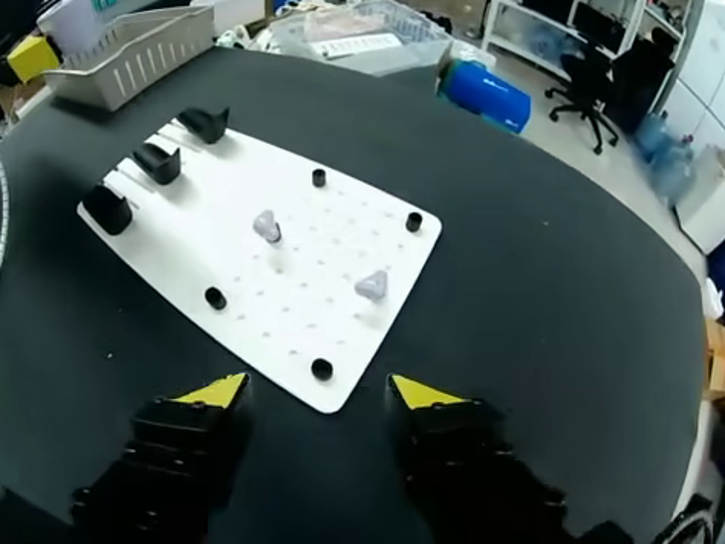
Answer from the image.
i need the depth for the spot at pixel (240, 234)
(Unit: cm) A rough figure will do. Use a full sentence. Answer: The z-distance from the camera to the spot at pixel (240, 234) is 22cm.
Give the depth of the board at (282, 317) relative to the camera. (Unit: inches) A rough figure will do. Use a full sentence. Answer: Looking through the camera, the board at (282, 317) is about 8in away.
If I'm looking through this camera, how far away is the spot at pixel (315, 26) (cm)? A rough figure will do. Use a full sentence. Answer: Seen from the camera, the spot at pixel (315, 26) lies at a depth of 70cm.
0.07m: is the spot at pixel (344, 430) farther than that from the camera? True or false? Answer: True
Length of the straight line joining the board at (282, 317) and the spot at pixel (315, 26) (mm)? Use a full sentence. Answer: Measured point to point, the board at (282, 317) and the spot at pixel (315, 26) are 875mm apart.
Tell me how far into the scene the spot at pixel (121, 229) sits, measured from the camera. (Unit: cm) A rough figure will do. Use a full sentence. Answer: From where the picture was taken, the spot at pixel (121, 229) is about 20cm away.
